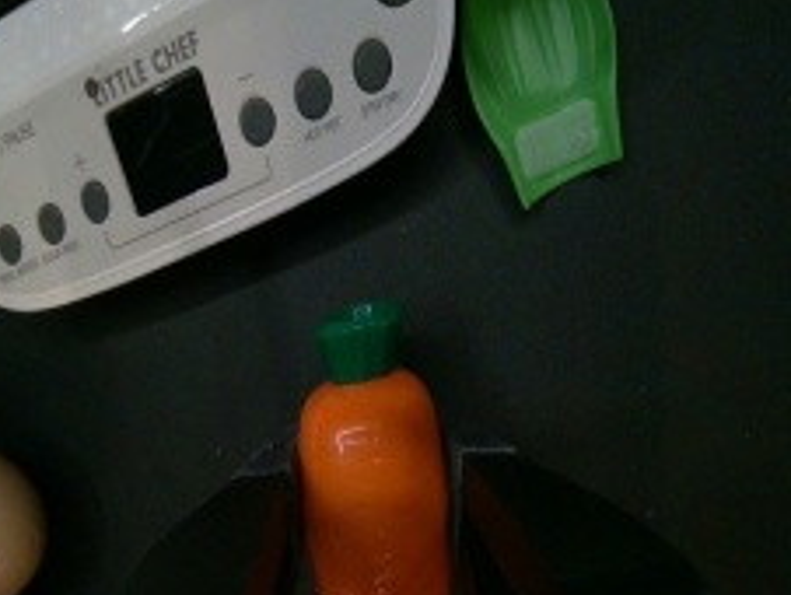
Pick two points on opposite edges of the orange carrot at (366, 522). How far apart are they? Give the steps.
Actual size ≈ 3.0 cm
Endpoints: (306, 528), (445, 516)
Size in pixels = sqrt((445 - 306)^2 + (528 - 516)^2) = 140 px
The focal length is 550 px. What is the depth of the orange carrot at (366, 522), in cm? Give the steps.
Distance = focal length * actual size / size in pixels = 550 * 3.0 / 140 = 11.8 cm
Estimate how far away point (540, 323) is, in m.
0.133
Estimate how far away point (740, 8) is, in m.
0.117
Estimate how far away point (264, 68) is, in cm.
11.6
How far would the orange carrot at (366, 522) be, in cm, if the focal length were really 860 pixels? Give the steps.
Distance = focal length * actual size / size in pixels = 860 * 3.0 / 140 = 18.4 cm
